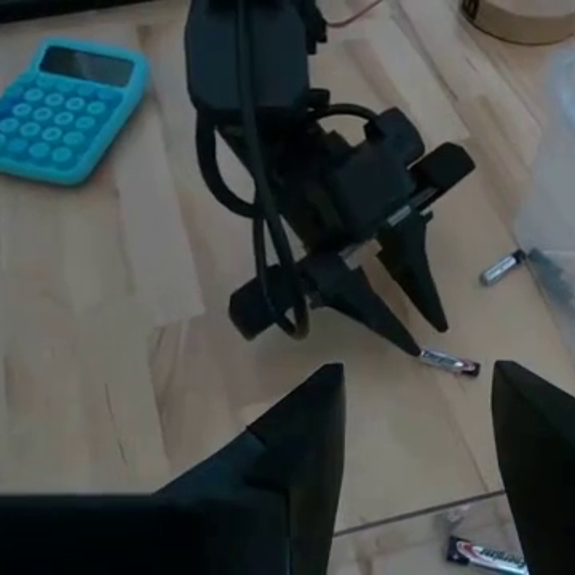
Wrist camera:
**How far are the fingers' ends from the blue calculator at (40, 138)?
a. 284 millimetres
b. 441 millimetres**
b

